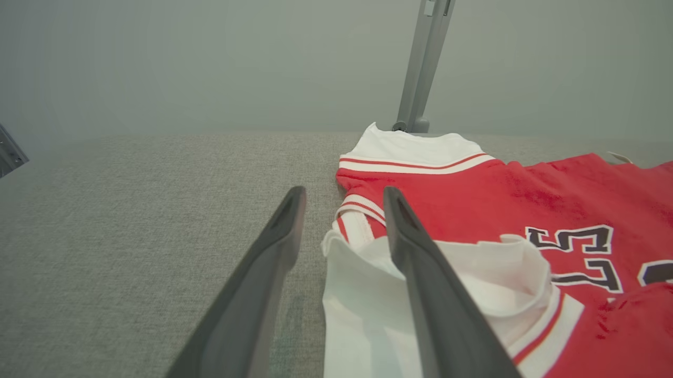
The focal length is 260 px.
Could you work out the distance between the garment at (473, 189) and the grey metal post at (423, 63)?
Measured point to point, the garment at (473, 189) and the grey metal post at (423, 63) are 43.1 centimetres apart.
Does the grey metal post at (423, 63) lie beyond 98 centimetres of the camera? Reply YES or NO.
NO.
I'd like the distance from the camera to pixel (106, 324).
The z-distance from the camera to pixel (106, 324) is 13.3 centimetres.
